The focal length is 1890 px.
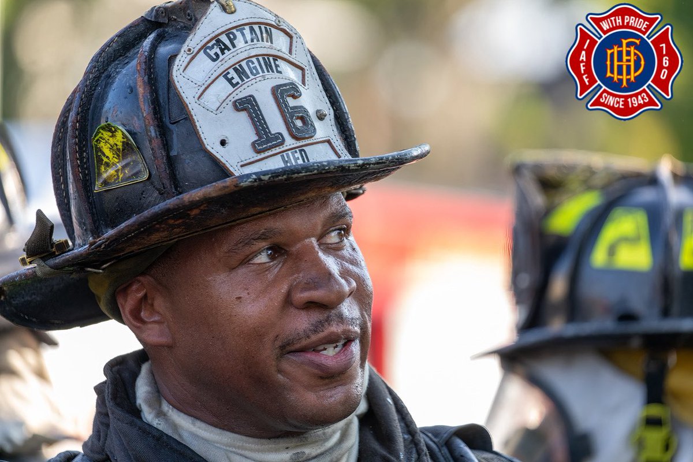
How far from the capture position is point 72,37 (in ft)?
129

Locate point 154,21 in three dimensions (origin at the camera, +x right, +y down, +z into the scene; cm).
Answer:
(-52, -57, 511)

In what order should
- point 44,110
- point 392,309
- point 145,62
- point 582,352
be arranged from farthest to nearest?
point 44,110 > point 392,309 > point 582,352 > point 145,62

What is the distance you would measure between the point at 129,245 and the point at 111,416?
1.73ft

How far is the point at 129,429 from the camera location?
484cm

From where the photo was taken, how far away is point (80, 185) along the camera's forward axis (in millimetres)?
4895

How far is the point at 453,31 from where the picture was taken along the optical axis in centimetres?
5119

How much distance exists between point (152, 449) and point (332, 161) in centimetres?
92

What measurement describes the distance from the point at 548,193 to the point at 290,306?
533cm

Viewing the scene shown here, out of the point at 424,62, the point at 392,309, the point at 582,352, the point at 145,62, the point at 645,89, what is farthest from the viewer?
the point at 424,62

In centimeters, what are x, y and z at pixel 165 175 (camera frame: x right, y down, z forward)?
(-44, -14, 462)

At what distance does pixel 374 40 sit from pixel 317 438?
46055 millimetres

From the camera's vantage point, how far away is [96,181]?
16.0 feet

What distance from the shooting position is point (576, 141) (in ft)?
143

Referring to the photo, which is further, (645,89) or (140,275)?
(645,89)

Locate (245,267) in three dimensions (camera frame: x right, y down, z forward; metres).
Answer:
(-0.25, 0.09, 4.73)

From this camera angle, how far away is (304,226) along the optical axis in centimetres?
478

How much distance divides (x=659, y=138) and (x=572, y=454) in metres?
29.5

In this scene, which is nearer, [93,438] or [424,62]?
[93,438]

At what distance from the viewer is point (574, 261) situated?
897 cm

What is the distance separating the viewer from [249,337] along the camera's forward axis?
4.65 metres

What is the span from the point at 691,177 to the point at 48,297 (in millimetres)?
4678

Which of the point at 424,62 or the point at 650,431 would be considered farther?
the point at 424,62
